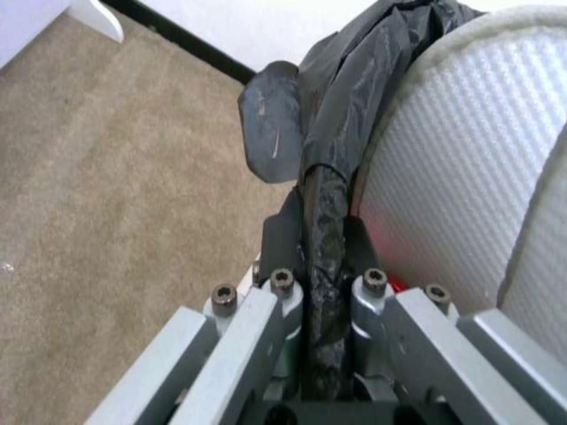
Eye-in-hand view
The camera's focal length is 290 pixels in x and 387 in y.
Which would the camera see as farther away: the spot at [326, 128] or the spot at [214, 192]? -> spot at [214, 192]
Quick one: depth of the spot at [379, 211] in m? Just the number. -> 0.15
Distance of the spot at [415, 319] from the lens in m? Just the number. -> 0.08
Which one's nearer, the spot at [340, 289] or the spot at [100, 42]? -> spot at [340, 289]
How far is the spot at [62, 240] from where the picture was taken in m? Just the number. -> 0.52
